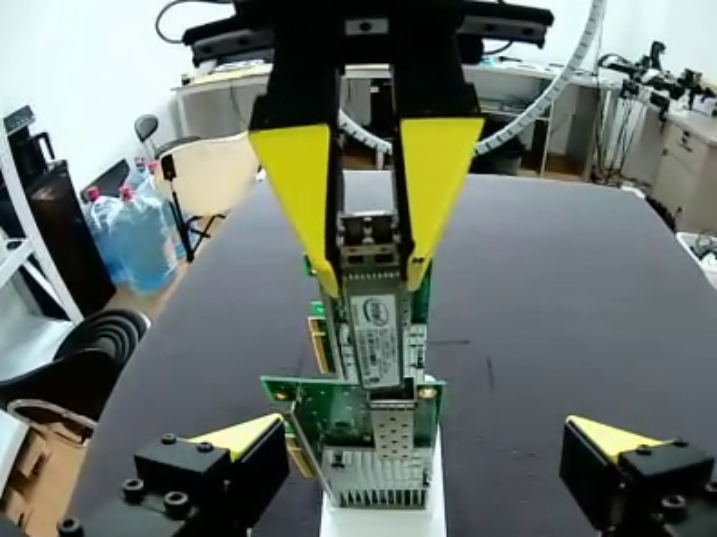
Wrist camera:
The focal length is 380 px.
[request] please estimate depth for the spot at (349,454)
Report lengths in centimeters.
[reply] around 15.4 centimeters
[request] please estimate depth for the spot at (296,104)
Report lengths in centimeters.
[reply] around 11.7 centimeters
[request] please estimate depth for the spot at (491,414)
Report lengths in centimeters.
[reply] around 26.6 centimeters
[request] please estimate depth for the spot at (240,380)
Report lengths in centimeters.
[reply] around 31.2 centimeters
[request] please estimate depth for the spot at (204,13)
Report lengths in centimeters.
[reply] around 238.1 centimeters
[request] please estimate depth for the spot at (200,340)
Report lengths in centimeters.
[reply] around 35.3 centimeters
